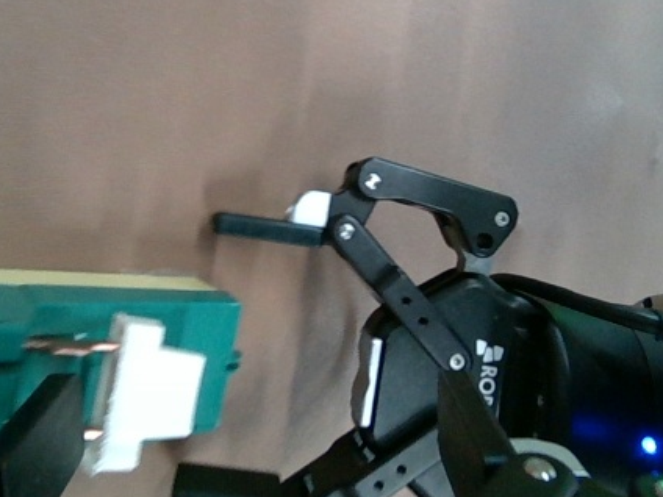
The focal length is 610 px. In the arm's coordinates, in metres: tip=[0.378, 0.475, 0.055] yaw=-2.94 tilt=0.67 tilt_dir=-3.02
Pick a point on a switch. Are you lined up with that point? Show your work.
Switch: at (154, 386)
Spot straight below the gripper: (202, 341)
Offset right in the image ≈ -0.023 m
Offset up in the image ≈ 0.000 m
Image right, in the arm's axes = (cos(yaw), sin(yaw)) = (cos(-2.94), sin(-2.94)) = (-0.980, -0.200)
Image up, in the arm's axes = (-sin(yaw), cos(yaw)) = (0.200, -0.980)
Move = offset right × image right + offset up × image up = -0.023 × (-0.980, -0.200) + 0.000 × (0.200, -0.980) = (0.023, 0.005) m
Goal = tip + move = (0.378, 0.475) + (0.023, 0.005) = (0.401, 0.480) m
Distance to move = √(0.023² + 0.005²) = 0.024 m
Lined up (within 0.02 m)? 0.024 ≥ 0.02, so no
